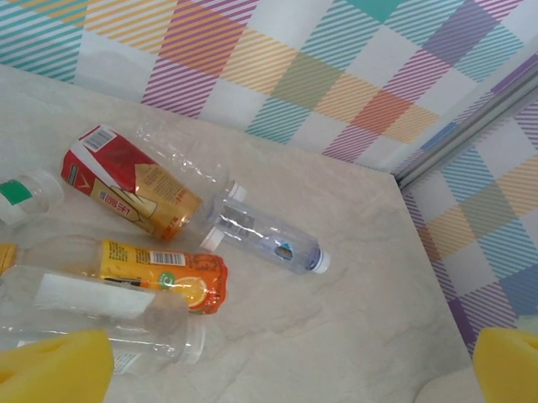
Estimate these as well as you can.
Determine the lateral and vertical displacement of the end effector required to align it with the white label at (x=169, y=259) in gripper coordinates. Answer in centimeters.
Left by 12 cm / down by 12 cm
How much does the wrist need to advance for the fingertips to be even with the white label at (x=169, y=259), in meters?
About 0.23 m
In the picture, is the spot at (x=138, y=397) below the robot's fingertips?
Yes
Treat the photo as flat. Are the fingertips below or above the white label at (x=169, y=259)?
Below
